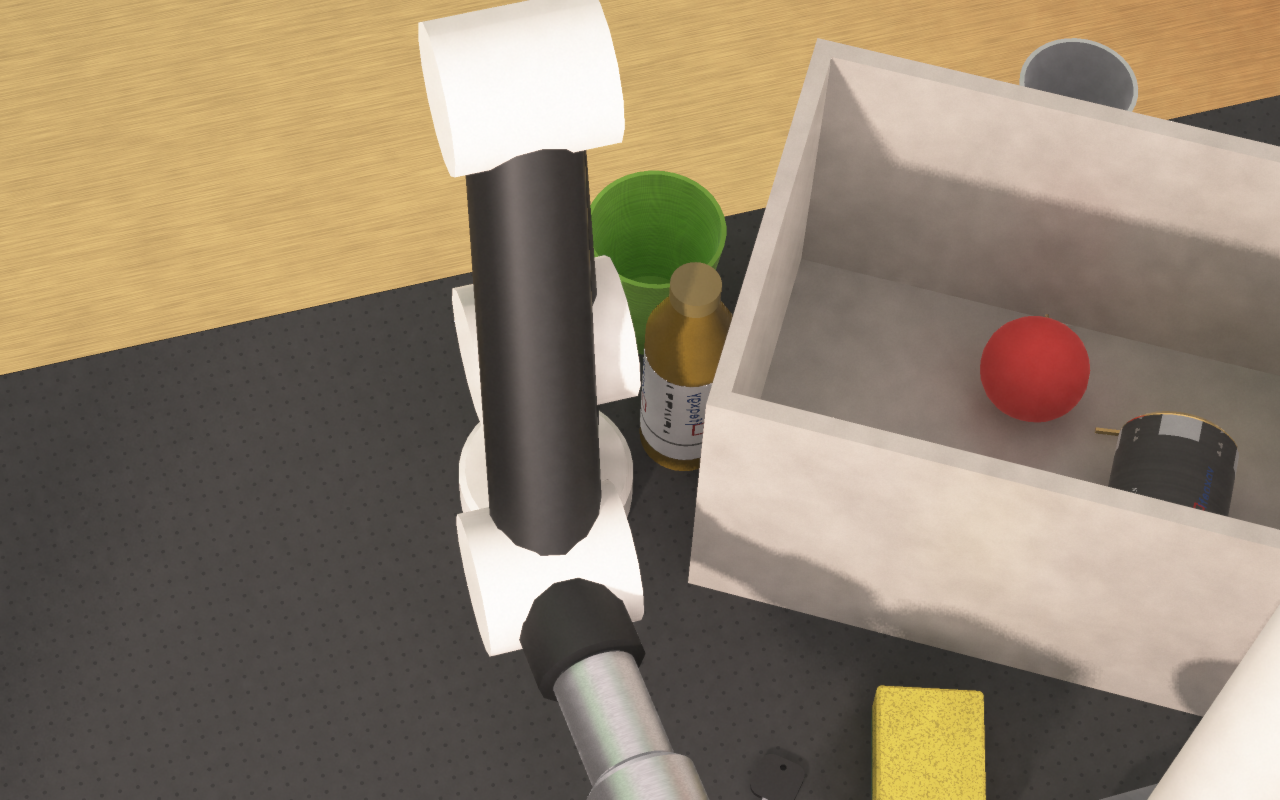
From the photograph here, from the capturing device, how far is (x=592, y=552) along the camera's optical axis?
4.714ft

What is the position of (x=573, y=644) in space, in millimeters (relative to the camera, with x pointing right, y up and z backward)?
(-36, -133, -1413)

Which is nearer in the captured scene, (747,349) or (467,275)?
(747,349)

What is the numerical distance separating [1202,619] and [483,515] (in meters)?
0.408

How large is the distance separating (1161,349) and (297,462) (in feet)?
1.842

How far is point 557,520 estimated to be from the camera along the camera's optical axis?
1424mm

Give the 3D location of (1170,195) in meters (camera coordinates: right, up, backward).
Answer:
(0.317, 0.122, -1.553)

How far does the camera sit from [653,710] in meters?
1.411

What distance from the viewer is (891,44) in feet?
9.281

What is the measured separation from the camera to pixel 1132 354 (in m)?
1.686

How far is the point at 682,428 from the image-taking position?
159.0cm

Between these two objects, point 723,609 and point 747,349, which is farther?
point 723,609

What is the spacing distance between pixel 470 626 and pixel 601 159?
1228mm

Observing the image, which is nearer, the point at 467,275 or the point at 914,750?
the point at 914,750

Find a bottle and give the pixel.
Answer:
(682,366)

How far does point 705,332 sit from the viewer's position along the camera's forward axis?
1516mm

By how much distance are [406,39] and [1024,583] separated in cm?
149.6

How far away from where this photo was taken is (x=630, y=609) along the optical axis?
1.455 meters
